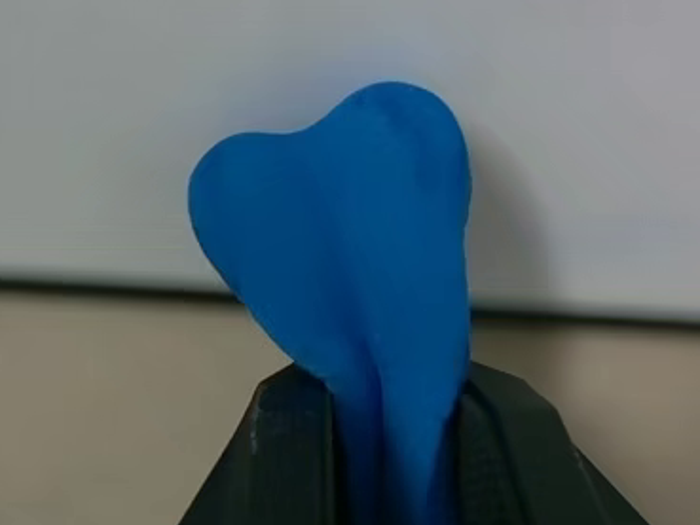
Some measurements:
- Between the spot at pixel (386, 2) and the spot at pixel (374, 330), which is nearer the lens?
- Pretty sure it's the spot at pixel (374, 330).
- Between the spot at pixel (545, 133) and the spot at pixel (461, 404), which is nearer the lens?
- Pretty sure it's the spot at pixel (461, 404).
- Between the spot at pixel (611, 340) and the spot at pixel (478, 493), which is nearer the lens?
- Pretty sure it's the spot at pixel (478, 493).
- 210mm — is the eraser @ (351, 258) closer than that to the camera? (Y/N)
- Y
